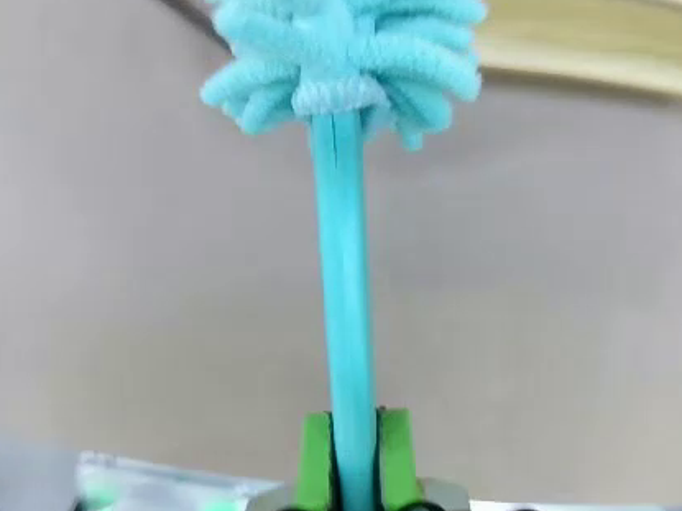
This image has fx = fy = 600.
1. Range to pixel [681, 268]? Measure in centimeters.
52.2 cm
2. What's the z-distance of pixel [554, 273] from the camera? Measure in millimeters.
536 mm
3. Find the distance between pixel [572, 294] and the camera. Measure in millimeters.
537 mm
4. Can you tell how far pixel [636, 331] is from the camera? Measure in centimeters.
53.4 cm
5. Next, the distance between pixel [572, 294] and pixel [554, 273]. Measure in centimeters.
2.8 cm
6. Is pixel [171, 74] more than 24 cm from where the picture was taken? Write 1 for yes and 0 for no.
1
